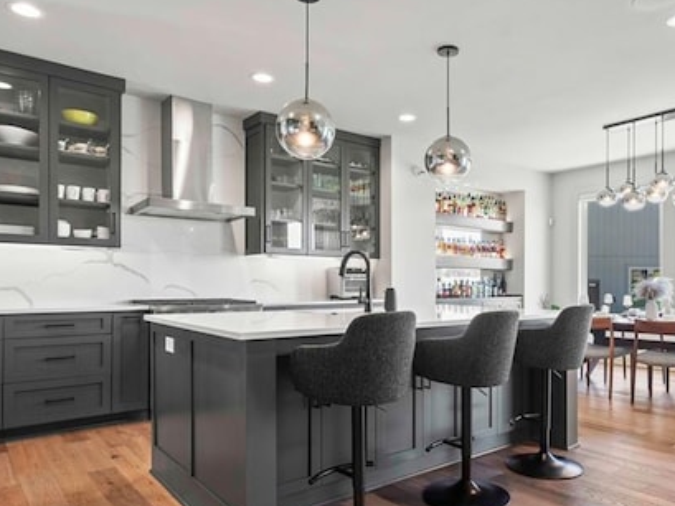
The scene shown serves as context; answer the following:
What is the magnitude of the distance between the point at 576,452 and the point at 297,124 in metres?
2.55

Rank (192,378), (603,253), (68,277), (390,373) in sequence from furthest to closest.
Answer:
(603,253), (68,277), (192,378), (390,373)

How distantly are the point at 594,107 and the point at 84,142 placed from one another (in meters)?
4.30

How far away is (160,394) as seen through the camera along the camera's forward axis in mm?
3063

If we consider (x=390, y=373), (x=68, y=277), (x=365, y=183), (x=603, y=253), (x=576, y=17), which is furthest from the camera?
(x=603, y=253)

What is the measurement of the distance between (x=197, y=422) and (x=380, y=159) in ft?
13.6

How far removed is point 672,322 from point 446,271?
3.32 meters

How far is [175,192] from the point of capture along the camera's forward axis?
4.90 meters

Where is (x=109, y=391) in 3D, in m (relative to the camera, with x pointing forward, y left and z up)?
(4.21, 1.61, -1.00)

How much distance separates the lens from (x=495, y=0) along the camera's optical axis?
3077 millimetres

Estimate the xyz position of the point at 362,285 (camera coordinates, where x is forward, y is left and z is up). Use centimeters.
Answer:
(593, -28, -35)

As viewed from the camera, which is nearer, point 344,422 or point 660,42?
point 344,422

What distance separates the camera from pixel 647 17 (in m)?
3.17

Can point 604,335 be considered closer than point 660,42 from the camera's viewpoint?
No

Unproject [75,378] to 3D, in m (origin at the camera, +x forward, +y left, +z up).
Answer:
(4.11, 1.79, -0.88)

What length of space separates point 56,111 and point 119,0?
4.71ft

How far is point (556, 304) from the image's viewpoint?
7.77 metres

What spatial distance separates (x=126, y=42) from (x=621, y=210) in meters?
6.19

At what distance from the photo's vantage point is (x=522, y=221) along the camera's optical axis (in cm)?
768

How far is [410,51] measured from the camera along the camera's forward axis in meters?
3.83

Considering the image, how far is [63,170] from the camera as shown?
15.3 feet

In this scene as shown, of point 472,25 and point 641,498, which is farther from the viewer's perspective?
point 472,25

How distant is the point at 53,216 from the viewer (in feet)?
14.4
